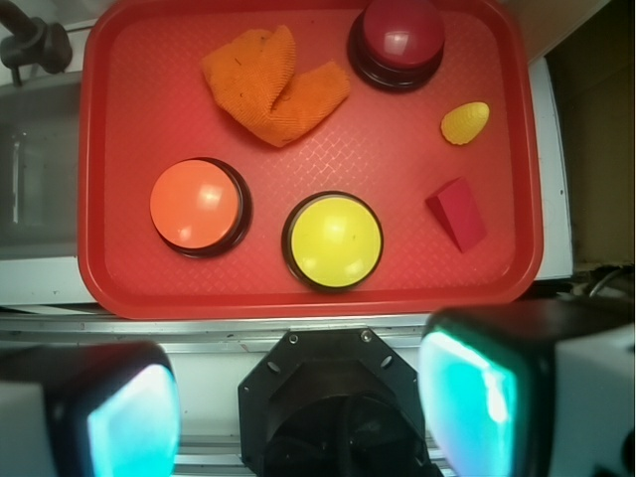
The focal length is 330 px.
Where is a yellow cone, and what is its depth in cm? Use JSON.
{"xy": [464, 122], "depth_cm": 27.1}
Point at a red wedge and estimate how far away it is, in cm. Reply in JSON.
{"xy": [458, 214], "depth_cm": 27.8}
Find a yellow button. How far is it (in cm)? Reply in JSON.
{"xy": [332, 240], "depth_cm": 25.2}
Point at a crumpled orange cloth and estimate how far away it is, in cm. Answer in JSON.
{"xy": [273, 83], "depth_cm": 23.7}
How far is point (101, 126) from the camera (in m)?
0.280
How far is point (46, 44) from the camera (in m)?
0.264
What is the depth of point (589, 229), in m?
0.282
